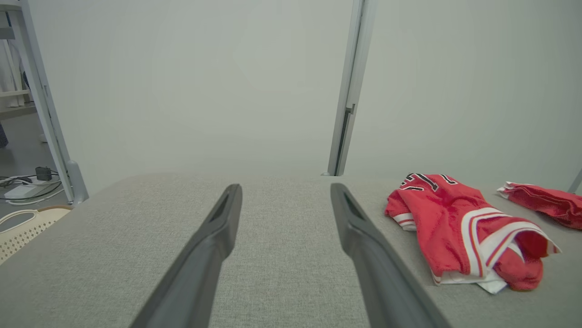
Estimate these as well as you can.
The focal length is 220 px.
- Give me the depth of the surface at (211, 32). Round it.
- I'd say 65 centimetres.
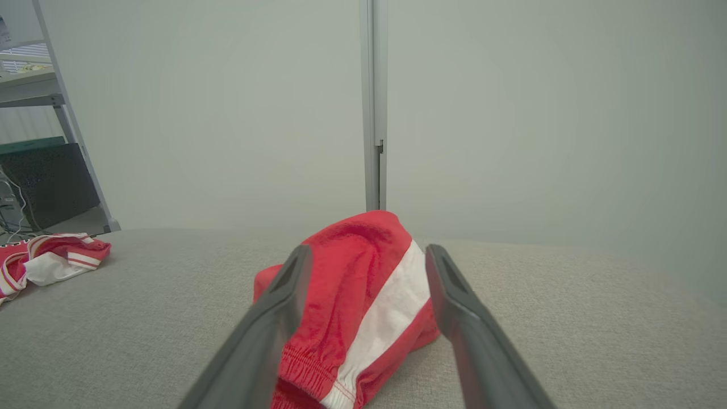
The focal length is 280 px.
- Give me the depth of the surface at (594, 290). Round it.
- I'd say 33 centimetres.
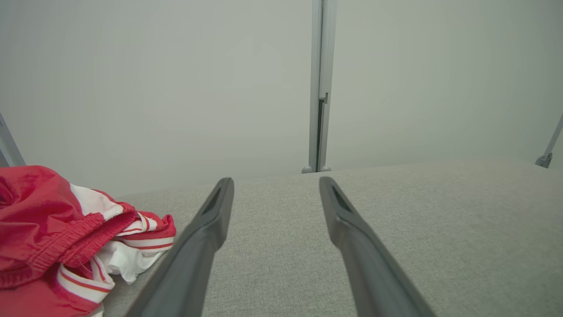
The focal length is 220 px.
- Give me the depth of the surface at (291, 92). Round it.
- I'd say 69 centimetres.
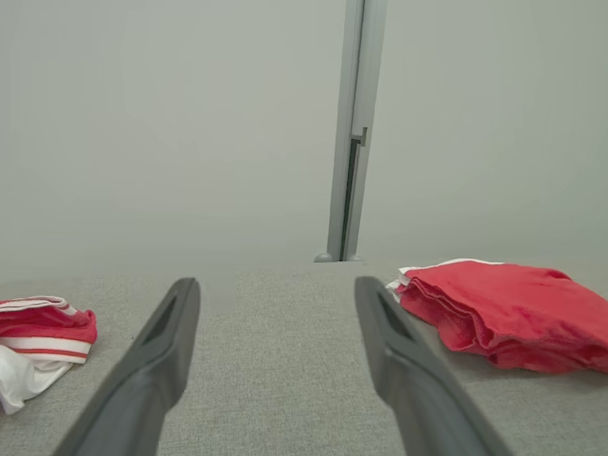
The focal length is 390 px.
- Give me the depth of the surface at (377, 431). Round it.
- I'd say 24 centimetres.
